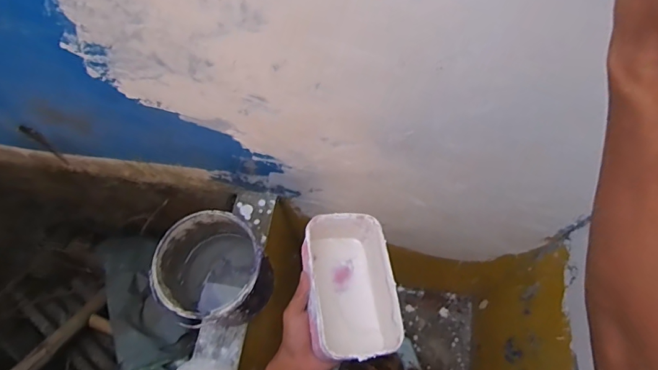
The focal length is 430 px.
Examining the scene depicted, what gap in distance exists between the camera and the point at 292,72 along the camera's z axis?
1.872 feet

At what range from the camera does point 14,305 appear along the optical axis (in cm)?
121.1

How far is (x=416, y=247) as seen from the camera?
114.9cm

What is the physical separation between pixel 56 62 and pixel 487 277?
140.0 centimetres

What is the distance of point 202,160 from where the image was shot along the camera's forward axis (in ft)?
2.930

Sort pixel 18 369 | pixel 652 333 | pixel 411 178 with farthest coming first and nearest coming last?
pixel 18 369 > pixel 411 178 > pixel 652 333

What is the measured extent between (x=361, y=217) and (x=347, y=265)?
8.3cm

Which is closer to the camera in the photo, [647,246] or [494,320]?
[647,246]

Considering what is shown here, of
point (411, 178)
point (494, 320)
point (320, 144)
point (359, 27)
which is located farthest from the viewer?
point (494, 320)

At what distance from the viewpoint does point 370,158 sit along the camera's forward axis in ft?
2.562

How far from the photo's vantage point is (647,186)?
0.920 feet

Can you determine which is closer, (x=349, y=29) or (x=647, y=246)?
(x=647, y=246)

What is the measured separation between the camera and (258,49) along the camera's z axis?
0.542 m

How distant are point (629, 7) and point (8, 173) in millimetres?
1535

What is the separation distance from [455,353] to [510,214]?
874mm

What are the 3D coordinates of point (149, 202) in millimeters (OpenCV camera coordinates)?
(-553, 55, 1319)

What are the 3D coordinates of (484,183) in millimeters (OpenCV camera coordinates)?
(272, -3, 749)

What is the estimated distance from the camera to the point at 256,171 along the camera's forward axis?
2.894 ft

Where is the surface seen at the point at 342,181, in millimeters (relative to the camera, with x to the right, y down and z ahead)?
(28, -8, 882)

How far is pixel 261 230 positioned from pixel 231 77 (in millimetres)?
424

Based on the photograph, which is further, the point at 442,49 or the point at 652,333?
the point at 442,49

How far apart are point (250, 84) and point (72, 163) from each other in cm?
63.5

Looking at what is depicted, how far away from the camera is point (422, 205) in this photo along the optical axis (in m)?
0.903
